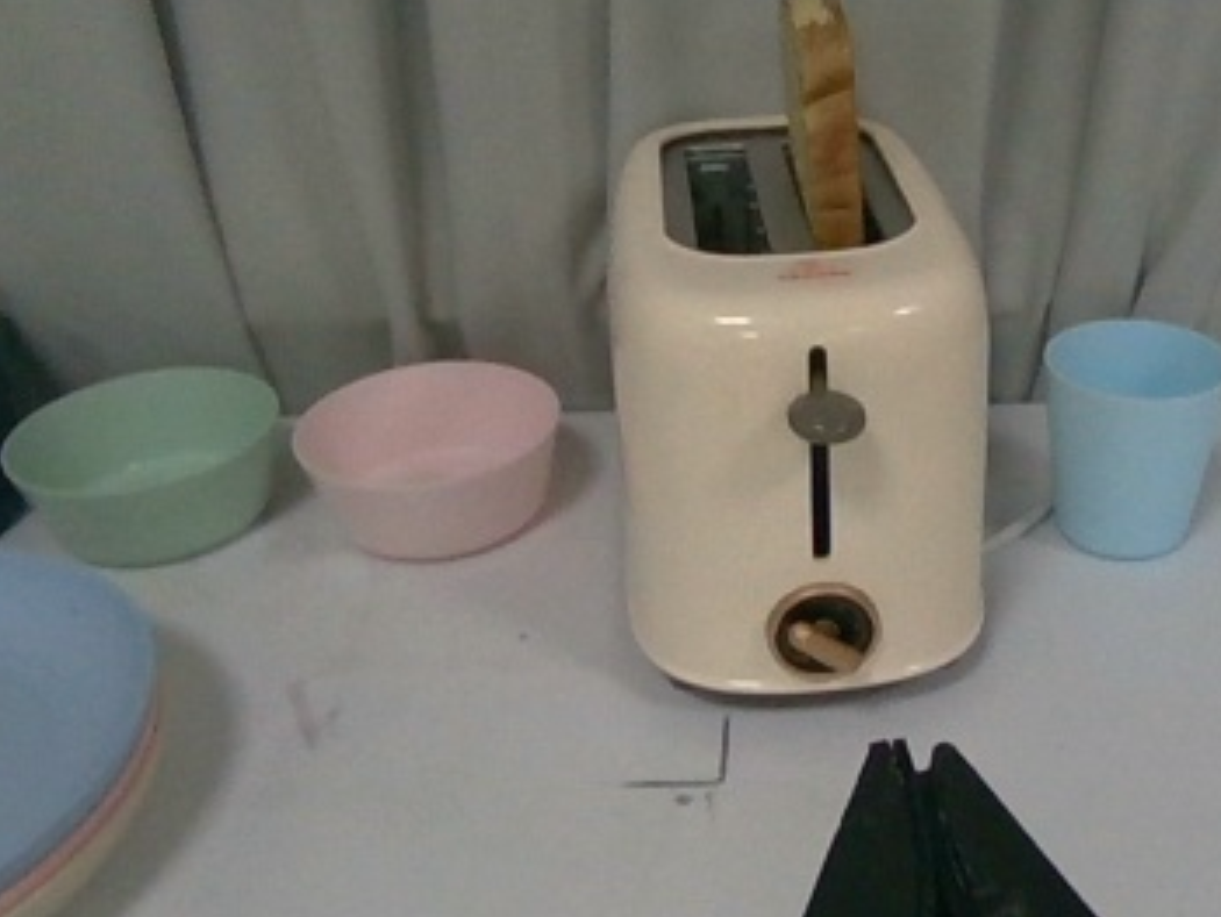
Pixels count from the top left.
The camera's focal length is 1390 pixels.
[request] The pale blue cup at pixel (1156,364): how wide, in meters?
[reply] Around 0.065 meters, I'd say.
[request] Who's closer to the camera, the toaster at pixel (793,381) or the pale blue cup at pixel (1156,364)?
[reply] the toaster
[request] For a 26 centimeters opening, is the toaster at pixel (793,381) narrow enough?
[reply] Yes
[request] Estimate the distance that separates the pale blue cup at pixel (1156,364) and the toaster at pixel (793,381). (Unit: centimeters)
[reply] Approximately 22.7 centimeters.
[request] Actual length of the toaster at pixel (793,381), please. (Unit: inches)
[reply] Somewhere around 7.1 inches.
